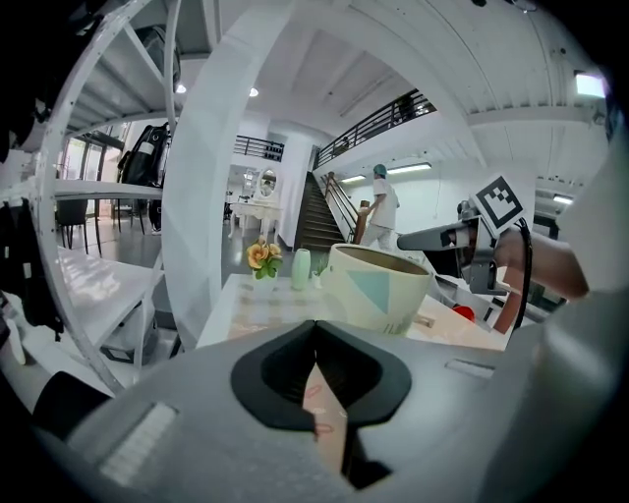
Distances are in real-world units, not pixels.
straight-line distance point (444, 312) to point (375, 136) ... 369 cm.
straight-line distance point (270, 197) to point (345, 155) ... 267 cm.
straight-line distance point (421, 296) to point (327, 130) ... 617 cm.
camera-to-point (375, 136) distance ... 268 cm.
